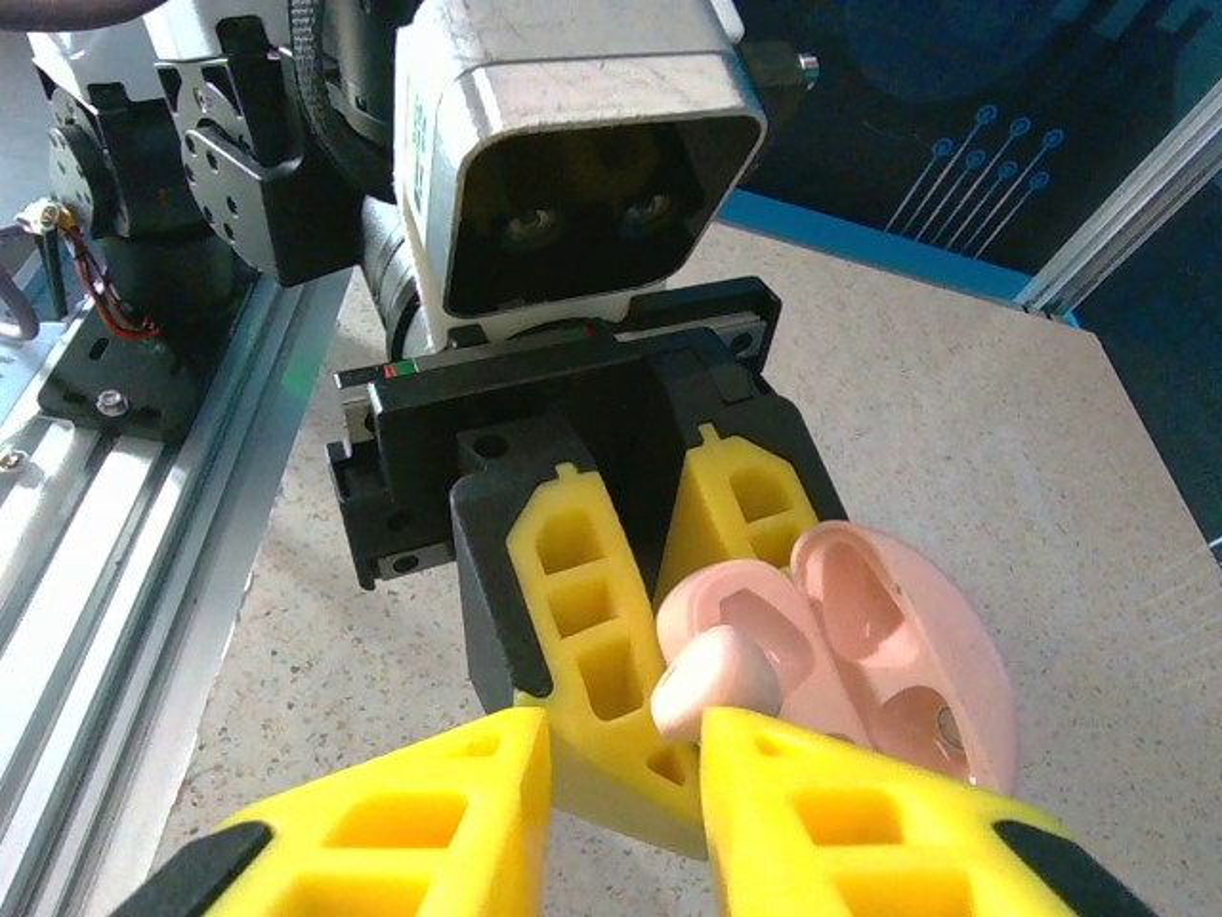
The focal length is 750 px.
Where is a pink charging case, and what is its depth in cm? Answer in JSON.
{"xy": [860, 648], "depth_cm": 11.2}
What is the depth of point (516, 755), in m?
0.076
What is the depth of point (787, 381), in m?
0.572
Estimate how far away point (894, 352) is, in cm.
63.8
